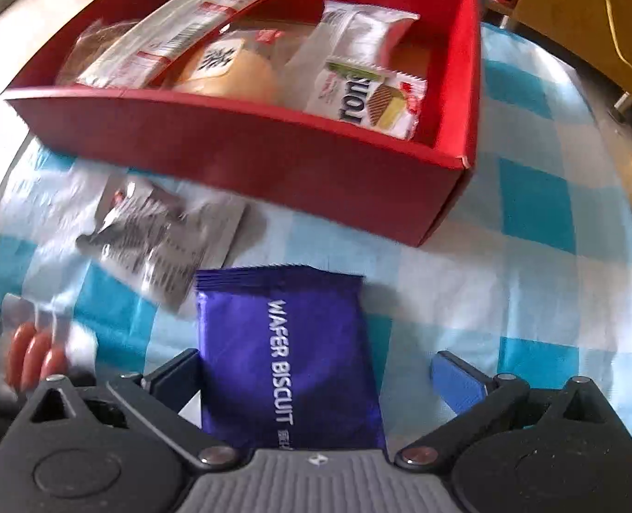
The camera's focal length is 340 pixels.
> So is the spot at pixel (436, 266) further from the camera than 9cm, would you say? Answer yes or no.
Yes.
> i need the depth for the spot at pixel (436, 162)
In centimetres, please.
Approximately 10.3cm.
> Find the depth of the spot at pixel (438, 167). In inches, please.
Approximately 4.1in.
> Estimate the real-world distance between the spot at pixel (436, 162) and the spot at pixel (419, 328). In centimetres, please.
Approximately 8.1cm.
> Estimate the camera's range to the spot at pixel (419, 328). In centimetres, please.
Approximately 15.3cm.
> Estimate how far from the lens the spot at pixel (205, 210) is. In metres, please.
Approximately 0.165m.
